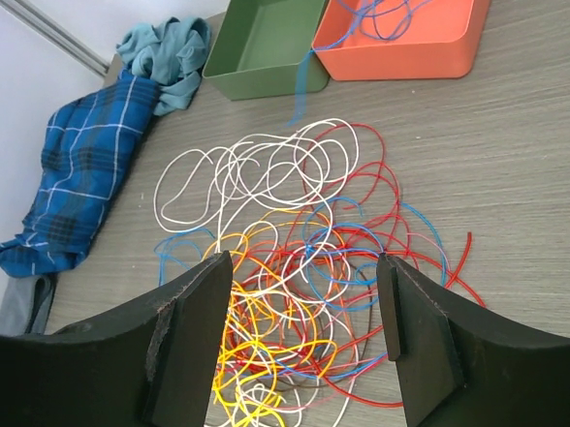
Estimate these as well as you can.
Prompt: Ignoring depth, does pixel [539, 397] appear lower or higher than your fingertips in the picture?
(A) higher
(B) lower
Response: (B) lower

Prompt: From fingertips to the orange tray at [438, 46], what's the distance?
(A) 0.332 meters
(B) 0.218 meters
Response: (A) 0.332 meters

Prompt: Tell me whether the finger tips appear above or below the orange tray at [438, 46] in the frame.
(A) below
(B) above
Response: (A) below

